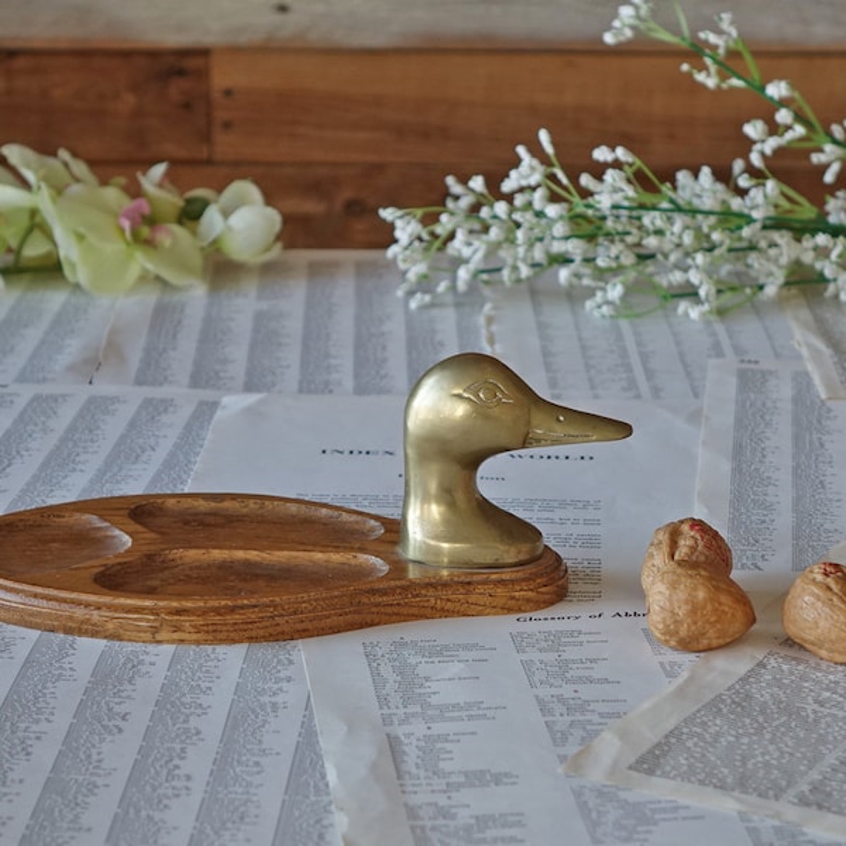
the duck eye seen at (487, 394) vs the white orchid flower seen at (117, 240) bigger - The white orchid flower
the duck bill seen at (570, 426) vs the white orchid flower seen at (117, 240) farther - The white orchid flower
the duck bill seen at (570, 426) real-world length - 38 mm
